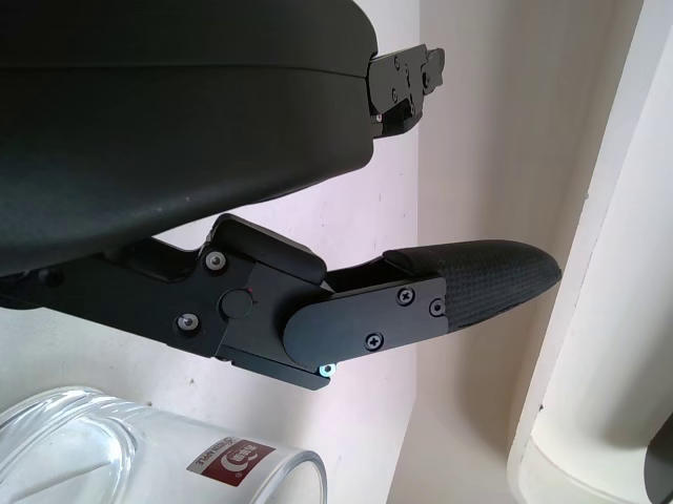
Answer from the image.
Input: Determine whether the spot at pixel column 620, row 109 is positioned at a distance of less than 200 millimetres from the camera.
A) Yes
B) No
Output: B)
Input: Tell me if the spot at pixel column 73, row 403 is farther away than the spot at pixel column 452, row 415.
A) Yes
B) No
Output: B)
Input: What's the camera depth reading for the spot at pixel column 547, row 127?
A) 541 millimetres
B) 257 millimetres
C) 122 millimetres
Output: A)
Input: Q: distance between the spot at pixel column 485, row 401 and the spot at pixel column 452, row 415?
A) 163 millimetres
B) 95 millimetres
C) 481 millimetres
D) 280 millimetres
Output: B)
